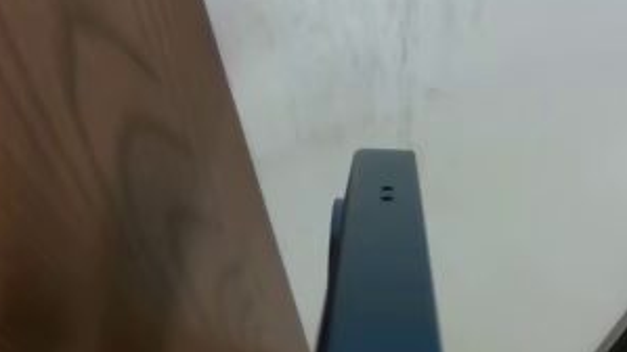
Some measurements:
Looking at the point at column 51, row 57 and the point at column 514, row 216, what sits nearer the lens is the point at column 51, row 57.
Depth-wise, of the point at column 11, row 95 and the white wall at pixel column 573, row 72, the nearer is the point at column 11, row 95.
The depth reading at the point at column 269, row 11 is 449mm.
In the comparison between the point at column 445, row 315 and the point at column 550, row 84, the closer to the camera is the point at column 550, row 84.
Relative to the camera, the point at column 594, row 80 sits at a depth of 385mm.
